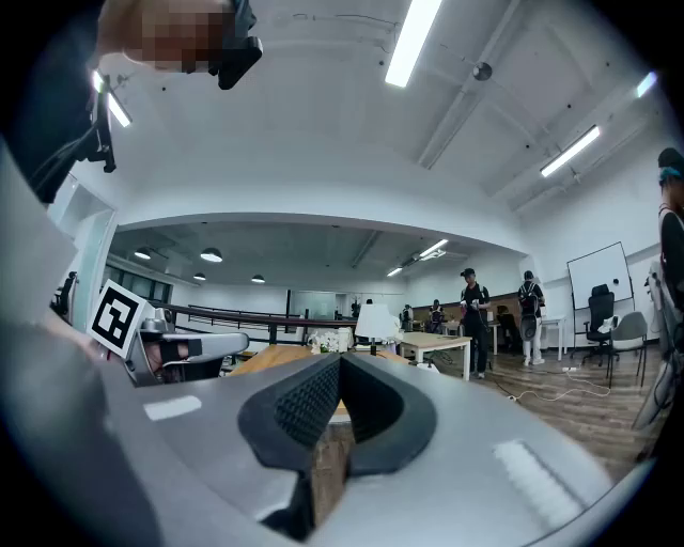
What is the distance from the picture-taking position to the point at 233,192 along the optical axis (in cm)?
161.8

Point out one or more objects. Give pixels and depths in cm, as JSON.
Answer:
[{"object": "lamp", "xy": [376, 322], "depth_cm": 76.8}]

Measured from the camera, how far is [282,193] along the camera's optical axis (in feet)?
5.574

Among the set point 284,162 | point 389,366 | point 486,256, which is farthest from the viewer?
point 486,256

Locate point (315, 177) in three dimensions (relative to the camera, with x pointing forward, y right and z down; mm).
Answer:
(1815, -343, -1180)

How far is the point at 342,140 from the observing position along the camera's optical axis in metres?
2.018

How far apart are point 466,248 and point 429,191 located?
3037mm

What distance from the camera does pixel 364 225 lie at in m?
1.903

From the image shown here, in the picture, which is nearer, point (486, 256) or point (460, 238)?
point (460, 238)

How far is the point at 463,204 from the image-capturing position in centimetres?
215.5

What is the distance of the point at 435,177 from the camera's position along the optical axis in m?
2.185

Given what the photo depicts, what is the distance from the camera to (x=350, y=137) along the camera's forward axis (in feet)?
6.434

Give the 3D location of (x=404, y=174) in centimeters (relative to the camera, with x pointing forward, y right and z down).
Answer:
(207.6, 89.1, -144.7)

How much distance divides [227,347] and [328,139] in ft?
9.026

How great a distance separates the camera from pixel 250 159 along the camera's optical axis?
1.737m

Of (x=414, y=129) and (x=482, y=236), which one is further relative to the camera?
(x=482, y=236)

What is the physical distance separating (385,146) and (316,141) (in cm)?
103.0

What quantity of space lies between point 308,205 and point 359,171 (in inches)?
35.09
